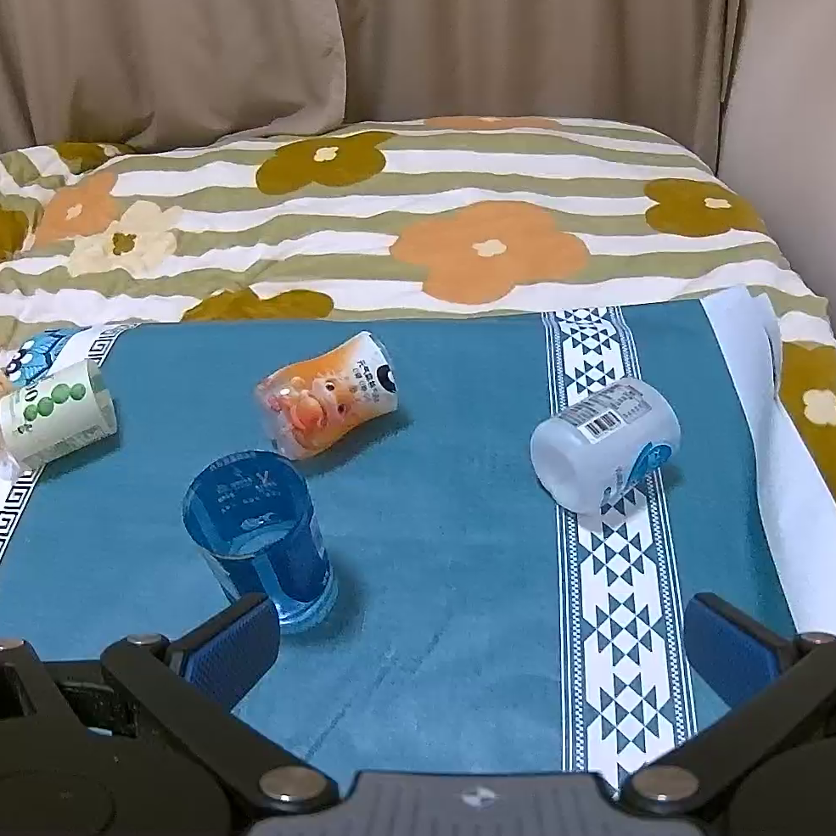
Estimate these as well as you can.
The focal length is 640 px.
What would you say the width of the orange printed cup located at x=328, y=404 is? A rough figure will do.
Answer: 5 cm
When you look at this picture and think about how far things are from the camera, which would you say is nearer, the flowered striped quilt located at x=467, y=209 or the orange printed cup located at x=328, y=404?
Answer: The orange printed cup
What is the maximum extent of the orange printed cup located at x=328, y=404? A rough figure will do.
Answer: 9 cm
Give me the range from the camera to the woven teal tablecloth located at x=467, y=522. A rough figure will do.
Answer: 38 cm
